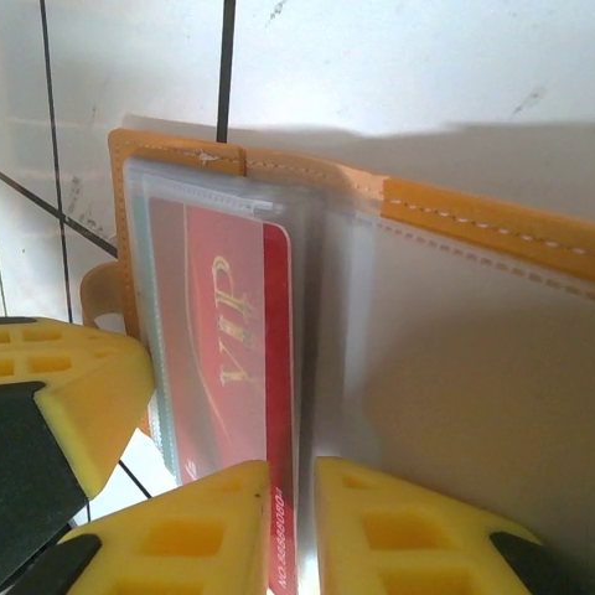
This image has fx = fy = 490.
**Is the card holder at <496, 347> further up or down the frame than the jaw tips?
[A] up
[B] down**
A

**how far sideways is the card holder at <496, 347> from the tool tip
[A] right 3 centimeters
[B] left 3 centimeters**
A

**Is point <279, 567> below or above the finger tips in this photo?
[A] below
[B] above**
A

